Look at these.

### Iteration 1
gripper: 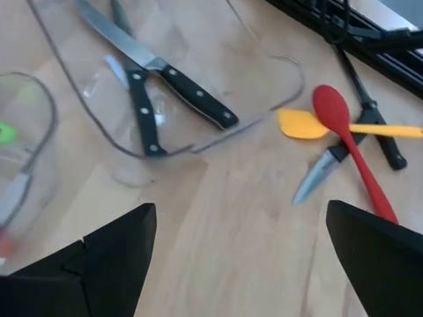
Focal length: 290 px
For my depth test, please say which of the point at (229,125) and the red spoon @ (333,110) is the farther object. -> the red spoon @ (333,110)
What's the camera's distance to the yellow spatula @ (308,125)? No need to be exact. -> approx. 35 cm
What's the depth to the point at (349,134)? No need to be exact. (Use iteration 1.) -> approx. 35 cm
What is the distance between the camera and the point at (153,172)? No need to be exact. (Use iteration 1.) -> approx. 28 cm

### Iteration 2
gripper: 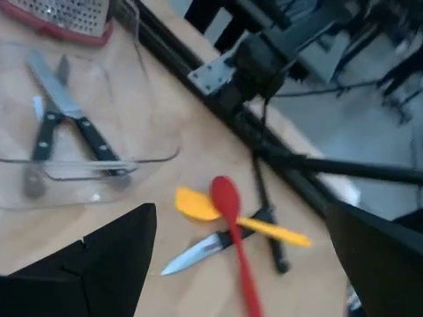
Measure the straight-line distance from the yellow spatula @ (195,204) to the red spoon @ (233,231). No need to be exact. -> approx. 6 cm
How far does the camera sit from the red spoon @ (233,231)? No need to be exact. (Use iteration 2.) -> approx. 37 cm
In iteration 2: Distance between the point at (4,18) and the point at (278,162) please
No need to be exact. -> approx. 46 cm

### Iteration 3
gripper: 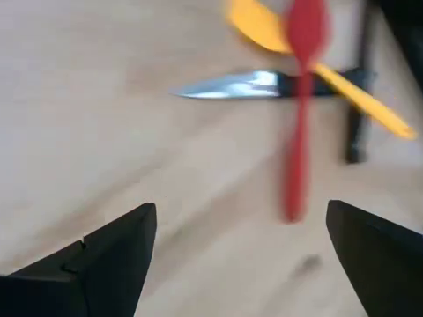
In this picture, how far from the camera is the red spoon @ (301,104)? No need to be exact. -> approx. 25 cm
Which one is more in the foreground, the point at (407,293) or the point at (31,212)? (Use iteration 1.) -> the point at (407,293)
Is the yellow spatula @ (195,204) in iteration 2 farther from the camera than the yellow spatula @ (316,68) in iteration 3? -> yes
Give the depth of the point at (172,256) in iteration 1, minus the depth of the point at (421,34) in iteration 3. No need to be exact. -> -7 cm
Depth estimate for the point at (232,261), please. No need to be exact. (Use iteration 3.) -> approx. 22 cm
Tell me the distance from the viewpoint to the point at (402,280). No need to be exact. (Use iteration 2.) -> approx. 7 cm
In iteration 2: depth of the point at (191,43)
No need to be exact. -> approx. 60 cm
